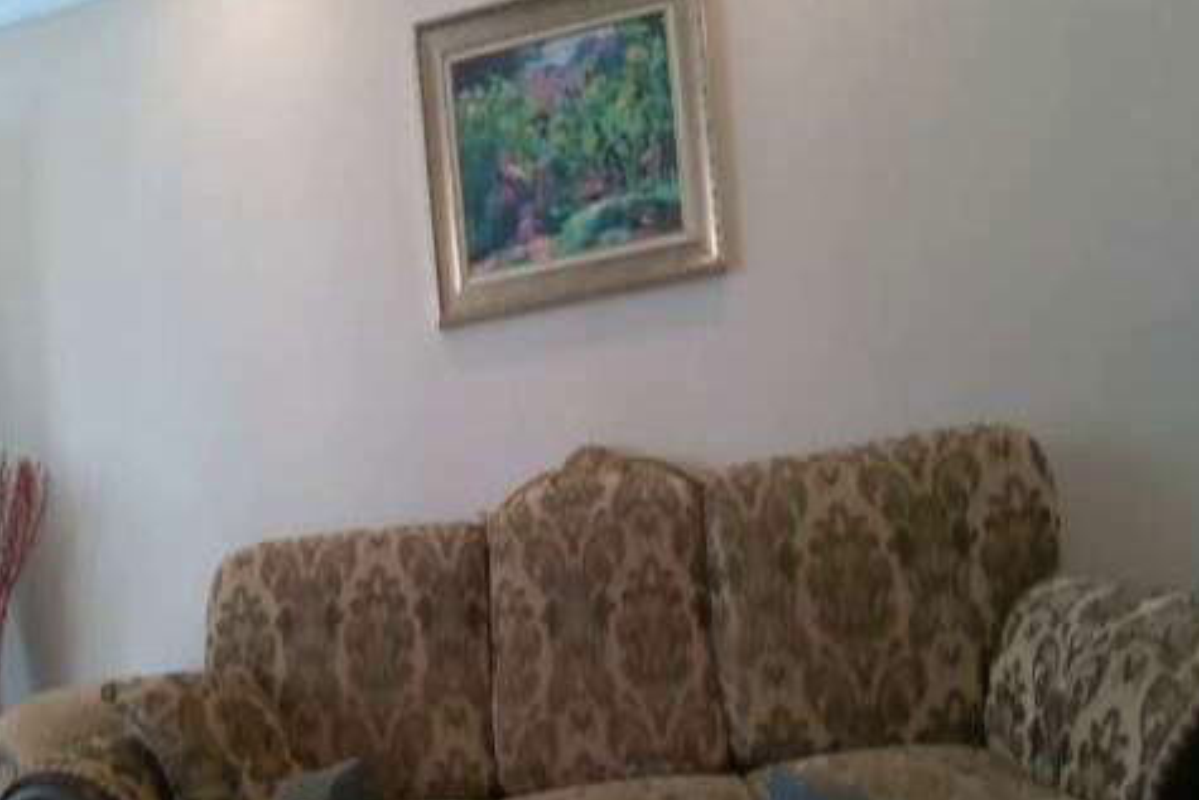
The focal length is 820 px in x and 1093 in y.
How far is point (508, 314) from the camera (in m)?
2.291
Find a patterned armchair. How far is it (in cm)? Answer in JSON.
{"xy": [569, 685], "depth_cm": 189.3}
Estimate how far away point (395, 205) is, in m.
2.337
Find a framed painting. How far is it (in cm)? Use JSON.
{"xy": [564, 97], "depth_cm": 225.0}
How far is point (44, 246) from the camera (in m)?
2.524
